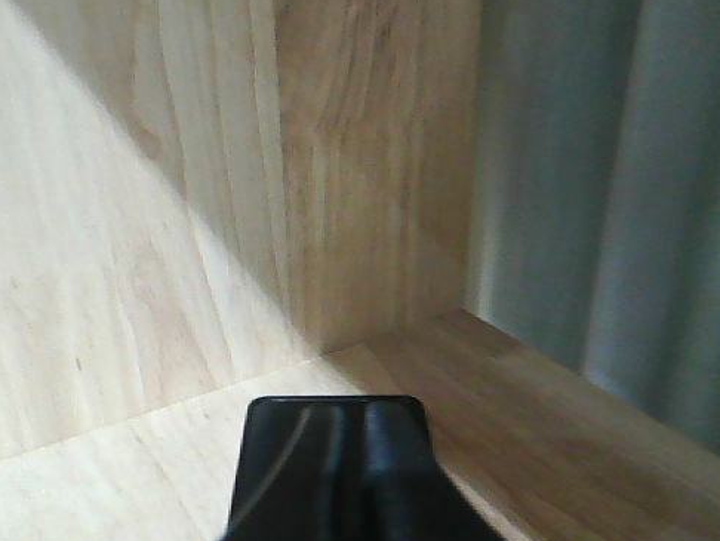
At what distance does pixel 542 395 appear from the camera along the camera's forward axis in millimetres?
335

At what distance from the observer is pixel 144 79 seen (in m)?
0.262

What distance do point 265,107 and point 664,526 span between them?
21.5 centimetres

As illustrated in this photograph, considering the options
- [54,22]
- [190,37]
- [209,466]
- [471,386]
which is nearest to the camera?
[54,22]

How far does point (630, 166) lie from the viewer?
37.7 cm

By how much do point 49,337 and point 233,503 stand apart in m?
0.093

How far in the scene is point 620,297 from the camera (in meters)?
0.399

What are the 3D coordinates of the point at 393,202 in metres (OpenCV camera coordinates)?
(0.016, -0.032, 0.350)

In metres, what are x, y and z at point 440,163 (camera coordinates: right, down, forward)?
(0.040, -0.052, 0.359)

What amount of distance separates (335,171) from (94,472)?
6.28 inches

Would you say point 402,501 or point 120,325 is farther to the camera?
point 120,325

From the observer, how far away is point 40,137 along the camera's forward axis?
24.9 centimetres

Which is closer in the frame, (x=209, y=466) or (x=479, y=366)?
(x=209, y=466)

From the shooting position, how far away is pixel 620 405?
328mm

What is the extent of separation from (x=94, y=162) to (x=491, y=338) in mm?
214

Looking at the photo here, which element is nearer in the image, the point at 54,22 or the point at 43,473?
the point at 54,22

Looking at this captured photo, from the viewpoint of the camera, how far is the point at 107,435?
0.986 feet

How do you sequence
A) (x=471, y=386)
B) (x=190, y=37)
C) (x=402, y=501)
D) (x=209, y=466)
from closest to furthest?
(x=402, y=501) < (x=190, y=37) < (x=209, y=466) < (x=471, y=386)

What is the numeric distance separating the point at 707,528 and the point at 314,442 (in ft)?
0.707

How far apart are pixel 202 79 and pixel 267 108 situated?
30mm

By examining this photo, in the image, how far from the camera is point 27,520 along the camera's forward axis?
0.268m

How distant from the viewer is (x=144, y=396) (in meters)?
0.306

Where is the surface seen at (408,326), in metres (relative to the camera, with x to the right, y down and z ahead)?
(0.025, 0.030, 0.384)
